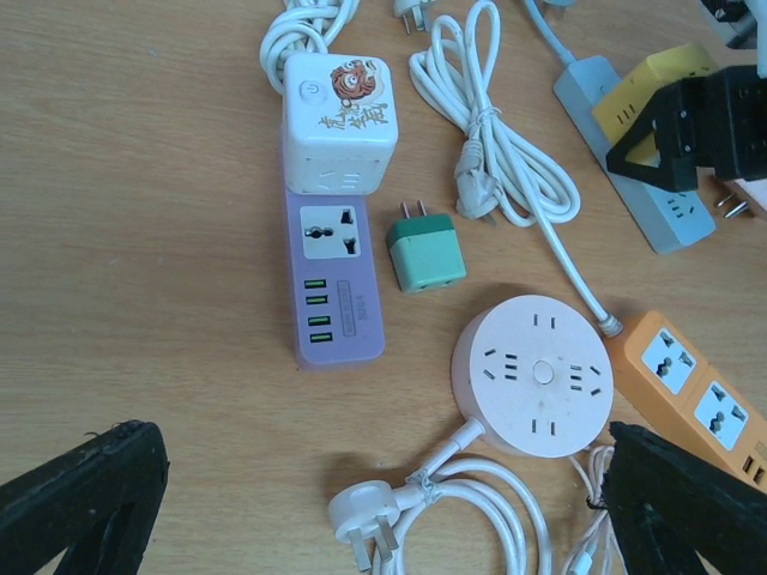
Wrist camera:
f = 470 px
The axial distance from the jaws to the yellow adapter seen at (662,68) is 28.1 centimeters.
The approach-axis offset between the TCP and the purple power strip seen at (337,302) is 16.6 centimeters.
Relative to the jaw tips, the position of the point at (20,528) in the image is lower.
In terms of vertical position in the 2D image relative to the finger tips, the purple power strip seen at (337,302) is further up.
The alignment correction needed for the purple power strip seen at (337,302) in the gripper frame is 2.8 centimeters left and 5.5 centimeters down.
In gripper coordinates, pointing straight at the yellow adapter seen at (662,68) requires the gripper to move up.
